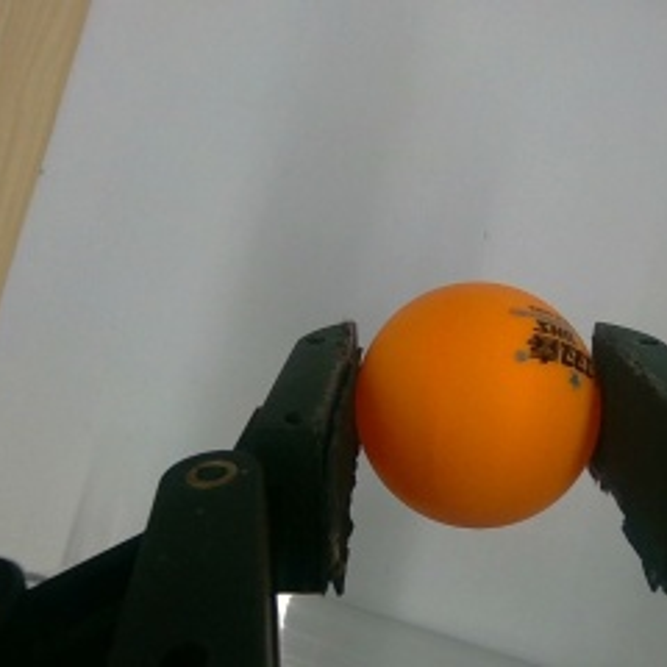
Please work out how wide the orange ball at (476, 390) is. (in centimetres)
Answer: 3 centimetres
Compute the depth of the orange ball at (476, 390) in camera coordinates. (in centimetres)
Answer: 8 centimetres
